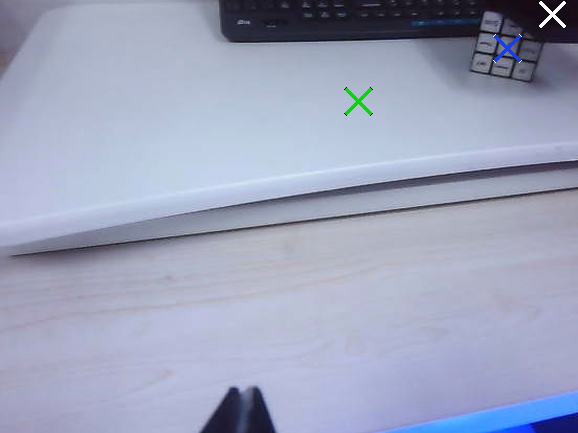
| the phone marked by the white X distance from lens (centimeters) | 38.9 |
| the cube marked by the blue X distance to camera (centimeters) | 43.8 |
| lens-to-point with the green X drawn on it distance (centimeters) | 40.6 |
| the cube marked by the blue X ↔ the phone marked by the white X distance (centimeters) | 5.2 |
